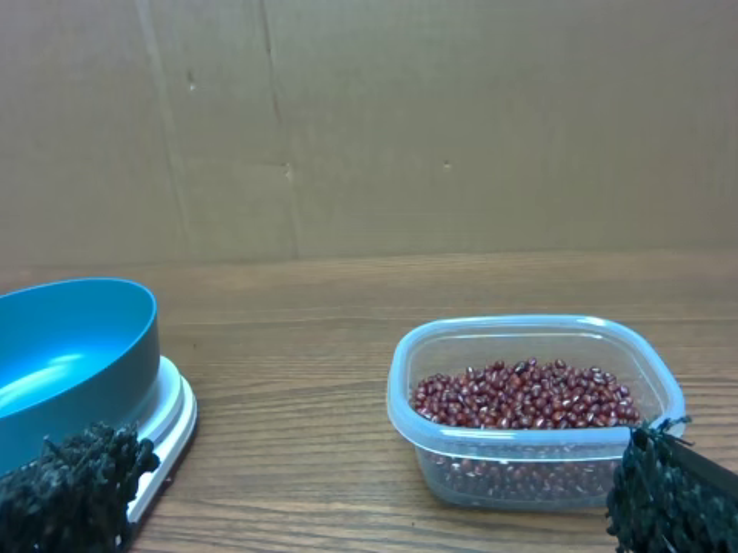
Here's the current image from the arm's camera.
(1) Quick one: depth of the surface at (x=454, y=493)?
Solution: 28.1 cm.
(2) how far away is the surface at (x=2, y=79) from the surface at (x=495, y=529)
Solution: 70.1 cm.
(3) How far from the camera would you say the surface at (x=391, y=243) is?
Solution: 62.9 cm.
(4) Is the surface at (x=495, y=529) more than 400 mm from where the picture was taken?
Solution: No.
